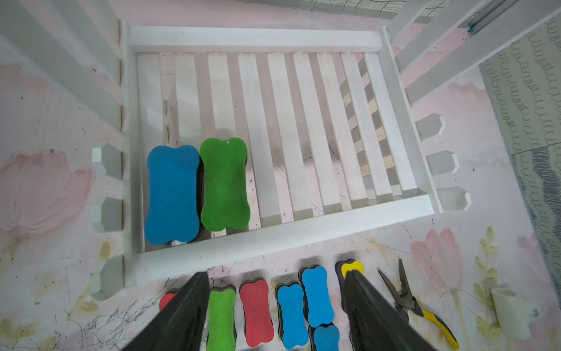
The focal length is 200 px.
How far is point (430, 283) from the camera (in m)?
0.339
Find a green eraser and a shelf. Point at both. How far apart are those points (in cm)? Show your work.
Green eraser: at (224, 183), depth ≈ 15.7 cm
Shelf: at (285, 235), depth ≈ 16.7 cm
Gap in the image plane ≈ 6.4 cm
Depth gap = 16.7 - 15.7 = 1.0 cm
Straight-line distance = √(gap in the image plane² + depth gap²) = √(6.4² + 1.0²) = 6.5 cm
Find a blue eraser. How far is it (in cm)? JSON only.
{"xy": [171, 194], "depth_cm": 15.0}
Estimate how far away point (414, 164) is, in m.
0.213
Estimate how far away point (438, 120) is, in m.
0.192
